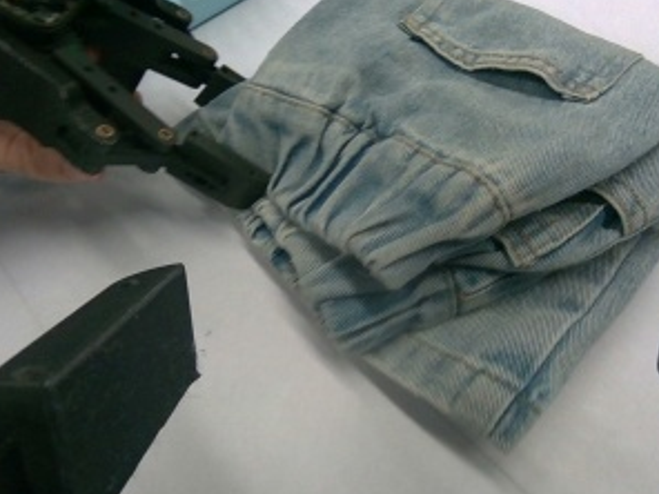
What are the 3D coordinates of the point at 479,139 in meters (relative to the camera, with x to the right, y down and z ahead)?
(0.052, -0.037, 0.163)

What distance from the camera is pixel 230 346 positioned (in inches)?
7.95

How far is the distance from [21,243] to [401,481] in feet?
0.70

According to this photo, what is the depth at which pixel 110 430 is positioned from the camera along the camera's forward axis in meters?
0.07

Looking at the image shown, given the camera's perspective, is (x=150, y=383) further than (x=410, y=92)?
No

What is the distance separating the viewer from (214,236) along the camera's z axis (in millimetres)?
233

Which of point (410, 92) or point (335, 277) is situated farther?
point (410, 92)

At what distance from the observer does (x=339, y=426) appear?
6.94 inches

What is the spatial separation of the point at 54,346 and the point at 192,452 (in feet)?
0.43

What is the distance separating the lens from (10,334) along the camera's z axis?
22.6 cm

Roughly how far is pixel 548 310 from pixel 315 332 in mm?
90

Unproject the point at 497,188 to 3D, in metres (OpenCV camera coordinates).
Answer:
(0.049, -0.017, 0.138)

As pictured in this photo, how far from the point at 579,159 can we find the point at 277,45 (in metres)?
0.13

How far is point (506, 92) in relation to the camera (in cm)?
19.0

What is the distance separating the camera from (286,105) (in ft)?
0.62

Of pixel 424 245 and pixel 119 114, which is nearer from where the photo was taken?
pixel 424 245

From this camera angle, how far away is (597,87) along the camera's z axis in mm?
169

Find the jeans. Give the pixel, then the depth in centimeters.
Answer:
[486, 208], 13.8 centimeters
